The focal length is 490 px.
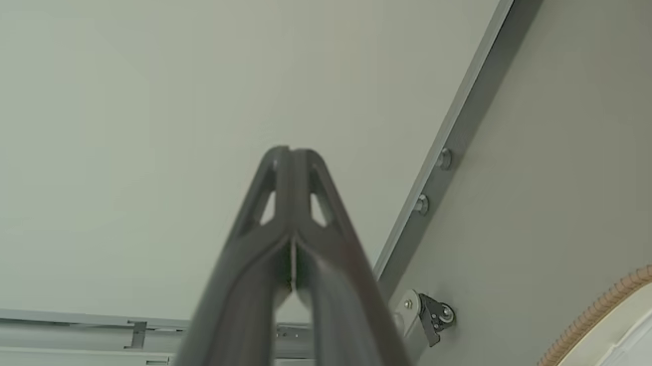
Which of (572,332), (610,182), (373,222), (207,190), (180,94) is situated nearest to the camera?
(572,332)

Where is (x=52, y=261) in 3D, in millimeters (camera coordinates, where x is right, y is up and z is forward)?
(-443, -129, 769)

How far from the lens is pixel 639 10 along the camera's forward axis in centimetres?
56.0

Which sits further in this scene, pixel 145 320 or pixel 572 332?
pixel 145 320

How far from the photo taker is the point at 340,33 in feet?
2.127

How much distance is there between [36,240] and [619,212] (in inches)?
31.29

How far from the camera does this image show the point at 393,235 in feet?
2.948

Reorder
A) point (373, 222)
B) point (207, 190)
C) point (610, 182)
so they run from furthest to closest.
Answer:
point (373, 222), point (207, 190), point (610, 182)

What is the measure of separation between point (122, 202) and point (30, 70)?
0.243 meters

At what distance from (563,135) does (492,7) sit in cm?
19.5

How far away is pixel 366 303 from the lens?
0.073m

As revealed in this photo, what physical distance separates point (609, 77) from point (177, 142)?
1.846ft

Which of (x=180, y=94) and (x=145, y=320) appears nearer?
(x=180, y=94)

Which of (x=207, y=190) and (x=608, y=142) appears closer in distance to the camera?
(x=608, y=142)

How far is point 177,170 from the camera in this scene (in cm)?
72.3

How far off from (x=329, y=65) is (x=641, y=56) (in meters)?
0.363

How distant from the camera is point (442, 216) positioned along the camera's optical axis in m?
0.887

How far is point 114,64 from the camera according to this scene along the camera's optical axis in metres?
0.604

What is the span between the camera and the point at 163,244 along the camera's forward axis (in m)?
0.799

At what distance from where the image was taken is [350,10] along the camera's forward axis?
0.632 meters

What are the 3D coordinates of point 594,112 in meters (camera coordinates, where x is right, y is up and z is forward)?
(0.323, 0.086, 0.612)

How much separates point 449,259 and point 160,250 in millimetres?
480

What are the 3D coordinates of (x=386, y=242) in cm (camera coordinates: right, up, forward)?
(10.7, -10.4, 90.5)
